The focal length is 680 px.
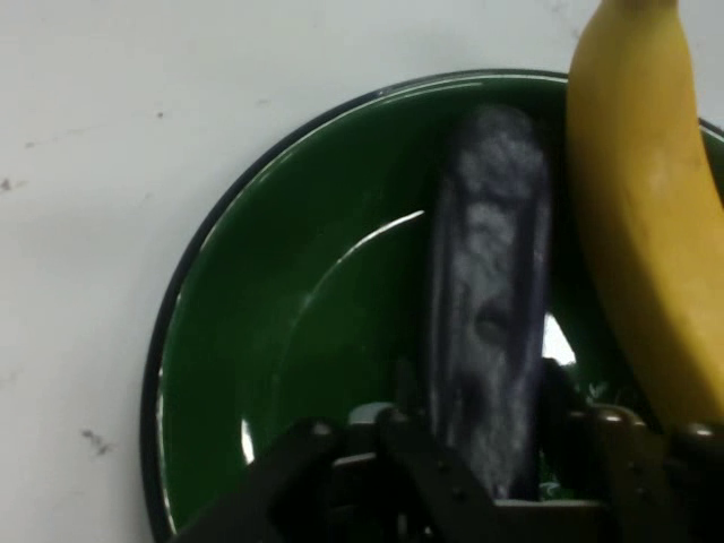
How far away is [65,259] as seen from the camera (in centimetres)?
22.3

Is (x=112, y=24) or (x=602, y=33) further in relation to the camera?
(x=112, y=24)

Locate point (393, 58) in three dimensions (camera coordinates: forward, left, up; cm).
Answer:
(26.2, -1.2, 8.1)

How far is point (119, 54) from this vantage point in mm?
256

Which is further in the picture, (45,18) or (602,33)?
(45,18)

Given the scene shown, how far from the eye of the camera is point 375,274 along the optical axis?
0.230 m

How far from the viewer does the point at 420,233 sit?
235 millimetres

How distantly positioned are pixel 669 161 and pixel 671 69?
24mm

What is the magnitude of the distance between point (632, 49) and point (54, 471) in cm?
20.2

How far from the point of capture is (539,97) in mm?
223

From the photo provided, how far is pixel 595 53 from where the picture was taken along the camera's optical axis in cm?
19.5

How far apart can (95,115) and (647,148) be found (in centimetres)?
18.4

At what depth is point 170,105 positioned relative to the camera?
0.817ft

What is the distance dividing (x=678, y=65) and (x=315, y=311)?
128mm

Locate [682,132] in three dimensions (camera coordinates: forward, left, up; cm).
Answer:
(19.0, -8.8, 3.8)

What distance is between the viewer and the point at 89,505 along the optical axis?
7.88 inches

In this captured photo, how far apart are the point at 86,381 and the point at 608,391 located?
164 millimetres

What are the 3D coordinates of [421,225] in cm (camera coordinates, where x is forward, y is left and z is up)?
(23.5, -2.0, 1.6)

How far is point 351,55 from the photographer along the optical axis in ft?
0.856

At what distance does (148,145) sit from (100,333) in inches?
2.72
